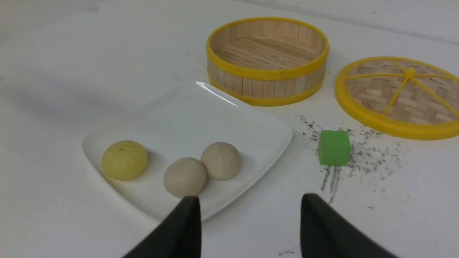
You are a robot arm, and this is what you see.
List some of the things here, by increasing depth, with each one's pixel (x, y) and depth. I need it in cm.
beige round dumpling: [185, 176], 38.2 cm
beige round dumpling: [221, 161], 40.0 cm
yellow round dumpling: [123, 160], 40.3 cm
green cube: [334, 147], 42.7 cm
woven bamboo steamer lid: [405, 98], 50.4 cm
white square plate: [181, 123], 51.6 cm
bamboo steamer basket: [258, 61], 61.5 cm

